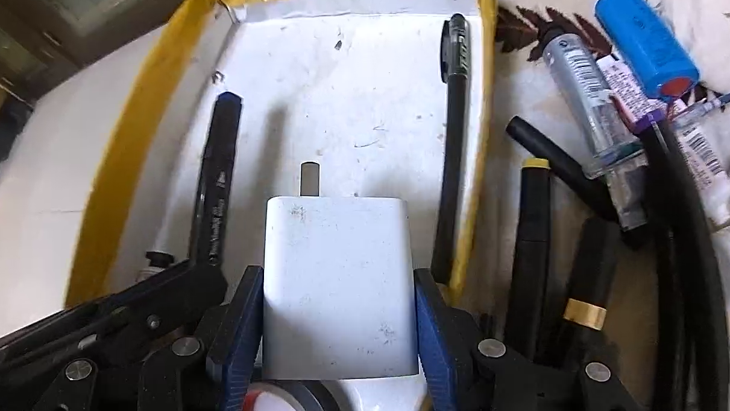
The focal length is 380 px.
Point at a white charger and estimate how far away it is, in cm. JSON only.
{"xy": [339, 278], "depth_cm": 10.3}
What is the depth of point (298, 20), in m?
0.22
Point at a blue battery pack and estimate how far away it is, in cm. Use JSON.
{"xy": [623, 19], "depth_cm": 13.2}
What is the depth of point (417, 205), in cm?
15.6
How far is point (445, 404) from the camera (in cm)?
7.0
